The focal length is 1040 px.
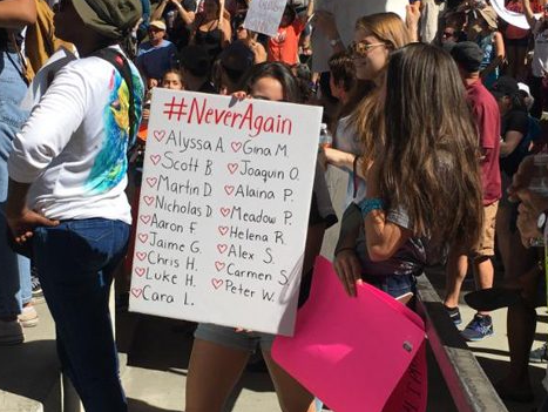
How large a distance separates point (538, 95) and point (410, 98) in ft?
27.5

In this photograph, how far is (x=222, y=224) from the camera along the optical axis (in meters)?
3.22

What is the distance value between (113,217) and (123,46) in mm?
662

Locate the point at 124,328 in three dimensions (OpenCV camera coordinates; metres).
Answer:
(-0.90, 0.74, 6.25)

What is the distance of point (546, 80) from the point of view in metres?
10.6

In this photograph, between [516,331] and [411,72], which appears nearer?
[411,72]

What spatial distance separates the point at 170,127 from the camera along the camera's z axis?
325 centimetres

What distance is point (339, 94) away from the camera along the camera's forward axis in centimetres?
506

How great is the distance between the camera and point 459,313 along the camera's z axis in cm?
701

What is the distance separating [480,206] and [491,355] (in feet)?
11.2

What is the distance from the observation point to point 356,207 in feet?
10.6

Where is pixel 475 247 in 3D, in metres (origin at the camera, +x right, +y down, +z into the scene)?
(0.64, 0.13, 3.29)

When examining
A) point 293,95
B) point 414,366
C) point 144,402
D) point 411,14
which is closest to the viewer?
point 414,366

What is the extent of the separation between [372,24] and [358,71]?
0.20 metres

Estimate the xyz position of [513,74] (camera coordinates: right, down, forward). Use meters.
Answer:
(2.87, -1.58, 12.53)

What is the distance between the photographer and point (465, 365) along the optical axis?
8.18 ft

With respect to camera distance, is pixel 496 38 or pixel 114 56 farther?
pixel 496 38

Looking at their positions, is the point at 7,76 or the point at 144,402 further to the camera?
the point at 144,402

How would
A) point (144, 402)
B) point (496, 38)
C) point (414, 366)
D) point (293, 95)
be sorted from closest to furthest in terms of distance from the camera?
point (414, 366) < point (293, 95) < point (144, 402) < point (496, 38)

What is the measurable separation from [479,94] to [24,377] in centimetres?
361

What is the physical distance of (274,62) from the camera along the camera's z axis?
3.61 m

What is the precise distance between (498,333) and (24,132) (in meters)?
4.41

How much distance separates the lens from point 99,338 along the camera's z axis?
141 inches
